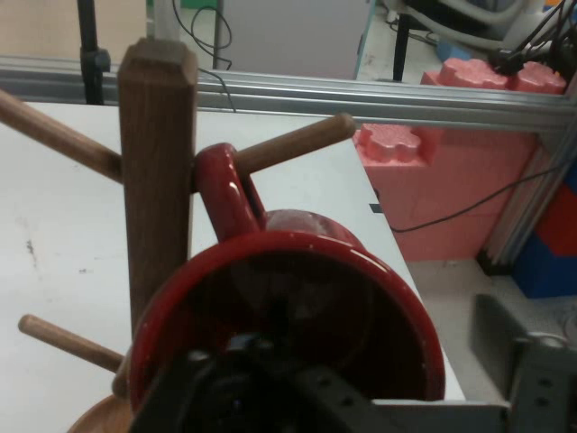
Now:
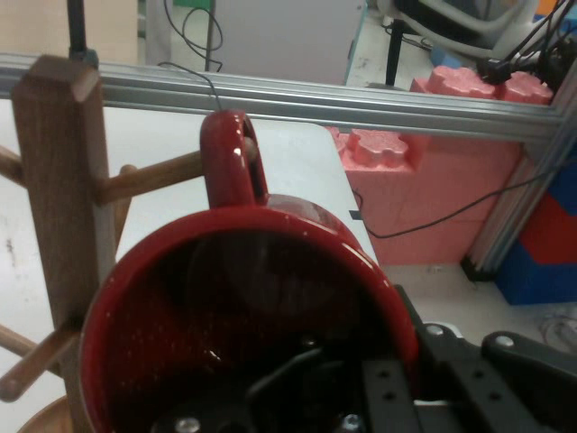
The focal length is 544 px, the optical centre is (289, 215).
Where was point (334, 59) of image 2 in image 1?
[343, 54]
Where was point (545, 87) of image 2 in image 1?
[558, 77]
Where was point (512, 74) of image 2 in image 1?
[524, 64]
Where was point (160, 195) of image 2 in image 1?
hidden
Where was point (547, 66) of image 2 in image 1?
[559, 55]
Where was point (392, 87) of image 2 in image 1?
[401, 81]
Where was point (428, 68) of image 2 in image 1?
[435, 62]
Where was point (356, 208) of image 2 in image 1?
[376, 202]
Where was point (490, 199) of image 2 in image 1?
[506, 192]
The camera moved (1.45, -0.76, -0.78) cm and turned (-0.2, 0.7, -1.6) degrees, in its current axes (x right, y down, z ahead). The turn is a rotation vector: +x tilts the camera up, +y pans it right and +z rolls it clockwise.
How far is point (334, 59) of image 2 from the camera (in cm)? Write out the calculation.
Same point in image 1: (343, 54)
Lens distortion: small
Corrected for the turn = (343, 54) rotated by (0.2, -0.7, 1.6) degrees = (341, 54)
Disparity in x = 341 - 334 = 7 px, too small to triangulate
Depth by eye: about 115.4 cm
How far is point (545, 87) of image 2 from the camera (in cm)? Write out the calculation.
Same point in image 1: (558, 77)
Lens distortion: small
Corrected for the turn = (558, 77) rotated by (0.2, -0.7, 1.6) degrees = (554, 83)
Disparity in x = 554 - 545 = 9 px, too small to triangulate
Depth by eye: about 120.7 cm
